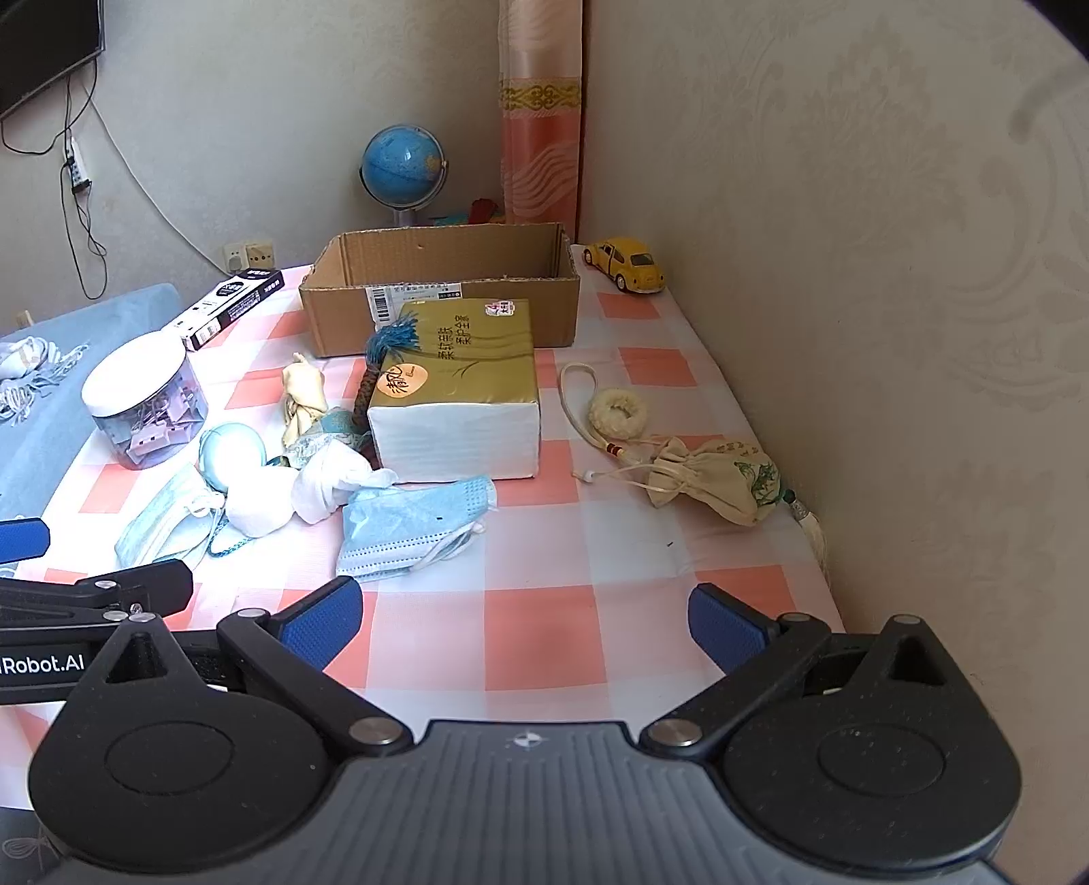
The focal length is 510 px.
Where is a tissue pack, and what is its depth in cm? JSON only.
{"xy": [455, 407], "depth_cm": 27.0}
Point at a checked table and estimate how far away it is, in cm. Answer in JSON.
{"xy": [544, 613], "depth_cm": 24.5}
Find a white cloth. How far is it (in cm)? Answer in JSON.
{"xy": [320, 487], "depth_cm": 26.1}
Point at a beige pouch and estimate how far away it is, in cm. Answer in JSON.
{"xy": [716, 478], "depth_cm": 26.5}
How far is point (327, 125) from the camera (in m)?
1.049
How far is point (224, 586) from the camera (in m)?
0.249
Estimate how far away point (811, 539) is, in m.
0.273
